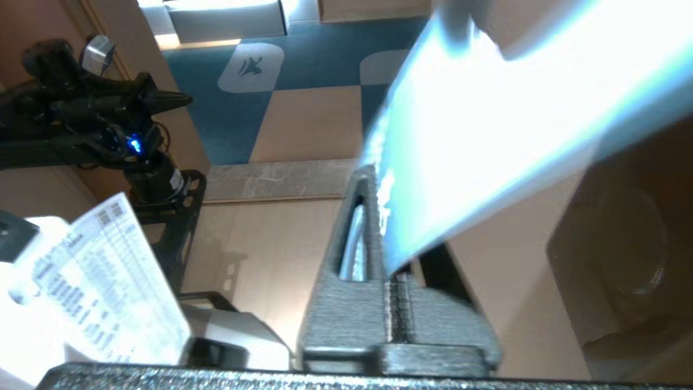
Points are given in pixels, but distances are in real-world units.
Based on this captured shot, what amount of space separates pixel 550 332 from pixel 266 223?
1226 mm

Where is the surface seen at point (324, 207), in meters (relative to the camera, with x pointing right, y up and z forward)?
(-0.091, -0.046, 1.388)

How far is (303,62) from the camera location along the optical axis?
243.4 centimetres

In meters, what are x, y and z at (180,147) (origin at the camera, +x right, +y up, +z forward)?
(-0.662, 0.192, 1.380)

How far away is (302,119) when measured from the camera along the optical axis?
189.4 cm

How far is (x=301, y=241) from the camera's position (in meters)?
1.281

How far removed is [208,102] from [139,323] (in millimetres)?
1933

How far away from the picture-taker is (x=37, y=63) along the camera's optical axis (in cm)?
50.3

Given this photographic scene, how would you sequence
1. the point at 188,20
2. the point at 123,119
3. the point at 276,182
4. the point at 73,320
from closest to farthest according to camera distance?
the point at 73,320, the point at 123,119, the point at 276,182, the point at 188,20

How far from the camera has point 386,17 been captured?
2.936 metres

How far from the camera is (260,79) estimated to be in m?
2.294

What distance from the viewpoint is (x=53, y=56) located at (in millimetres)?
501

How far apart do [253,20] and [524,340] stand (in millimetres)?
3051

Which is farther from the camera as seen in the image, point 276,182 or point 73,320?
point 276,182

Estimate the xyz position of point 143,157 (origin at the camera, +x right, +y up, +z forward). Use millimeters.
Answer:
(-353, 67, 605)

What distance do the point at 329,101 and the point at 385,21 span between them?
1.282 meters

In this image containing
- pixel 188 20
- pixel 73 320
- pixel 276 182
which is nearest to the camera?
pixel 73 320

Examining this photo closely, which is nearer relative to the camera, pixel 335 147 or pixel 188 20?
pixel 335 147

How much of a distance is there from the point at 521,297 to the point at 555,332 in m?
0.057

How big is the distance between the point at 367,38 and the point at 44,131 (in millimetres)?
2422

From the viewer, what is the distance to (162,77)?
4.128 feet

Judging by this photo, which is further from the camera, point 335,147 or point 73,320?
point 335,147

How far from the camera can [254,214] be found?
4.591ft
